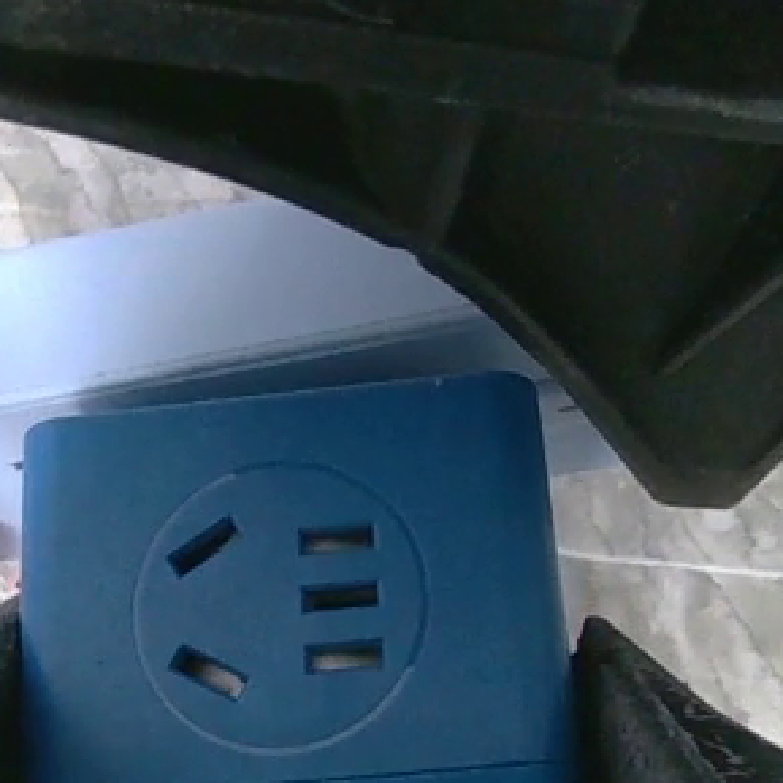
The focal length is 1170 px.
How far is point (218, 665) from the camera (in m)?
0.12
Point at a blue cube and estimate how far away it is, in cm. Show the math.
Location: (302, 730)
Edges: (25, 688), (563, 649)
Span in pixels = sqrt((563 - 25)^2 + (688 - 649)^2) = 539 px
Physical span: about 5.6 cm
Distance = focal length * physical span / span in pixels = 1170 * 5.6 / 539 = 12.2 cm
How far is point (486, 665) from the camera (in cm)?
11.9
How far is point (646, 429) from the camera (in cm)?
14.4
